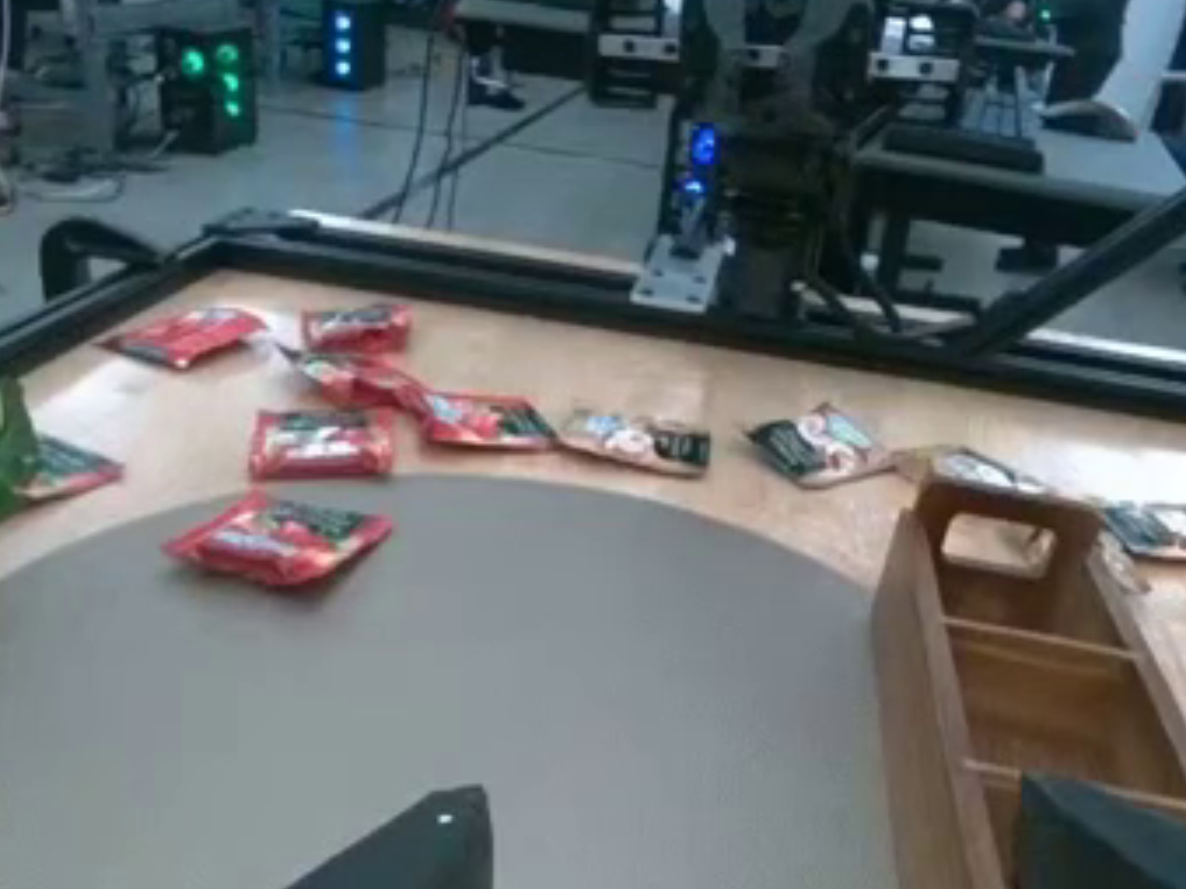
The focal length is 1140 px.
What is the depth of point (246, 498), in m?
0.476
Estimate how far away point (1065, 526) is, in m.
0.437
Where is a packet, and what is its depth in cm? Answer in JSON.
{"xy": [316, 442], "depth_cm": 53.1}
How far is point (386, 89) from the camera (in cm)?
562.5
